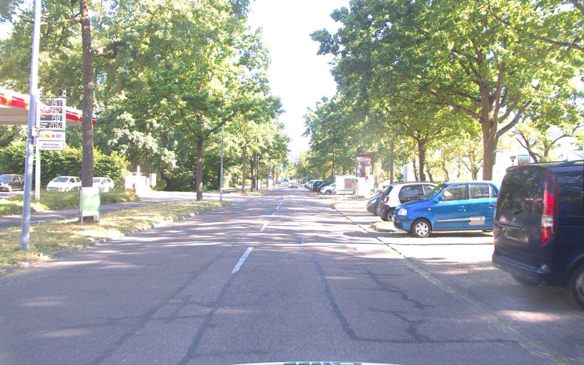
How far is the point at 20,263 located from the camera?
9561 mm

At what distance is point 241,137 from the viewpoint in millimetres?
58176

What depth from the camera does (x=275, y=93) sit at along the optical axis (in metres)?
35.4

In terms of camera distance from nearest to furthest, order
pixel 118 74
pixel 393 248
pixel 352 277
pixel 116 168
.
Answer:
pixel 352 277 < pixel 393 248 < pixel 118 74 < pixel 116 168

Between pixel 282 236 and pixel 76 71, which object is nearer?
pixel 282 236

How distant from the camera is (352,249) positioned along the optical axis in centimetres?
1132

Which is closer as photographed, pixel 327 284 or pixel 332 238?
pixel 327 284

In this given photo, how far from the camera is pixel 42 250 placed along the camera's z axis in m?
11.0

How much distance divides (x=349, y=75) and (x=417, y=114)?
7.54 metres

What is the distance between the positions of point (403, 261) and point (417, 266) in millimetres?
706

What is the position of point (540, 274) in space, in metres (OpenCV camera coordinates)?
(3.09, 1.15, 6.23)

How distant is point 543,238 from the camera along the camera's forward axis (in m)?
6.26

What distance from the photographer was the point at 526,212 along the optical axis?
662cm

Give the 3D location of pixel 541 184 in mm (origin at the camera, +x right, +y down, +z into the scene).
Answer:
(3211, 61, 6450)

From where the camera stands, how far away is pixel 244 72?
32021 mm

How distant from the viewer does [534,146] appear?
3333cm

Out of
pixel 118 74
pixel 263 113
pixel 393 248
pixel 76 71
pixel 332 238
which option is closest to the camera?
pixel 393 248

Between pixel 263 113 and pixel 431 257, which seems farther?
pixel 263 113

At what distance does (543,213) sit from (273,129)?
174ft

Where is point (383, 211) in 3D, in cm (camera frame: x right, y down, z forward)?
(331, 119, 1888)

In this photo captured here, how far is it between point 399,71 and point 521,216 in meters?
16.9

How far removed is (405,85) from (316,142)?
4272 centimetres

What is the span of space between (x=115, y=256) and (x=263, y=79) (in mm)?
24030
